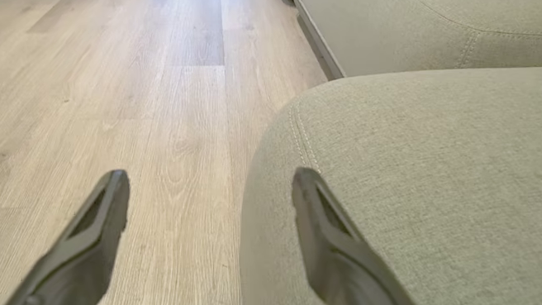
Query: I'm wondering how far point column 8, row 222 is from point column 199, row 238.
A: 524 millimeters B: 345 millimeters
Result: B
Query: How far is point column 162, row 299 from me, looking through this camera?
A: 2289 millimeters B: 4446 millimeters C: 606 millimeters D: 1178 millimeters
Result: C
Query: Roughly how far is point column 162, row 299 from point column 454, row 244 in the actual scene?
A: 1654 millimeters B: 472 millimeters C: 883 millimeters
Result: B
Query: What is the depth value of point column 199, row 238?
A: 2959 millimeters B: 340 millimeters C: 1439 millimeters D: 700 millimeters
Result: D
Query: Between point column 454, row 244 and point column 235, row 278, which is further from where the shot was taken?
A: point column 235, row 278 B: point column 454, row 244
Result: A
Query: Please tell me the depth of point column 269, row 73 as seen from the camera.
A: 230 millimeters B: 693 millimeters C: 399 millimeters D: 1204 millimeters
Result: D
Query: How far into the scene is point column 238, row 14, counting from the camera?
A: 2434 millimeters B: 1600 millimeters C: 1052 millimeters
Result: B
